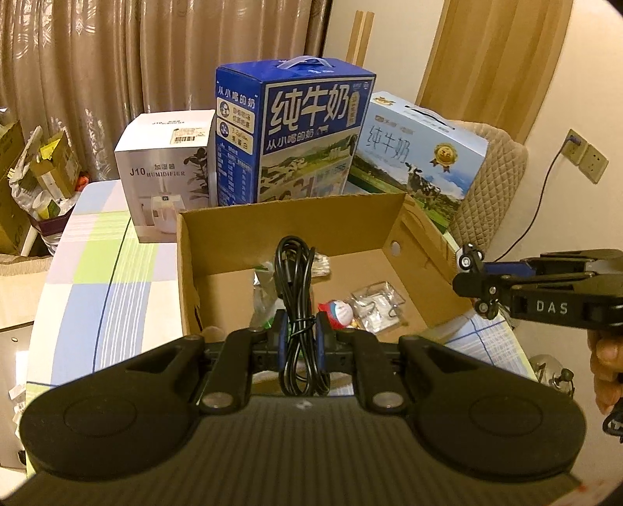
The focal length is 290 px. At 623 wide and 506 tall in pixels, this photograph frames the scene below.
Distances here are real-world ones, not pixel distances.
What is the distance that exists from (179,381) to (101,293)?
405 millimetres

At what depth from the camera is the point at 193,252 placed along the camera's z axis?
0.371 m

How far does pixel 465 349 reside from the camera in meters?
0.392

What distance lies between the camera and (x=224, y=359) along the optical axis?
0.260 feet

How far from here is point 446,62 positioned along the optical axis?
51.0cm

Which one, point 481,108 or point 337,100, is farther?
point 481,108

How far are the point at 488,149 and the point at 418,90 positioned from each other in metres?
0.276

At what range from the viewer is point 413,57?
562mm

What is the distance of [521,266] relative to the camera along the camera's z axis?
0.615 feet

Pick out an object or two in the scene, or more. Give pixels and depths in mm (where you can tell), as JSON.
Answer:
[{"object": "light-blue milk carton", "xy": [421, 155], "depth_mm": 514}, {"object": "white humidifier box", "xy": [167, 171], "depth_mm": 354}, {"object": "bundled black cable", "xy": [296, 280]}, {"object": "tall dark-blue milk carton", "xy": [300, 129], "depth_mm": 345}, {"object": "clear crinkly bag", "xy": [375, 306]}, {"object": "red-and-white round toy", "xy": [338, 312], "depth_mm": 361}]

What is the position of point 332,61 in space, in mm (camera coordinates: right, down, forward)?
(45, -292, 390)

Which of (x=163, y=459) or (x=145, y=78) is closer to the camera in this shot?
(x=163, y=459)

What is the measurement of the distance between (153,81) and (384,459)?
4.770ft

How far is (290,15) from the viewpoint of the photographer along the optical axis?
96.2cm

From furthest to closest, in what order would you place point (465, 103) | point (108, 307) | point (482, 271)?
point (465, 103) → point (108, 307) → point (482, 271)

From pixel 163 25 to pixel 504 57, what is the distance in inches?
51.03

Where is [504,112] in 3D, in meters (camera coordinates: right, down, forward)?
(0.587, -0.394, 0.631)

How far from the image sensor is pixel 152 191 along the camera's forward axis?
0.371 m
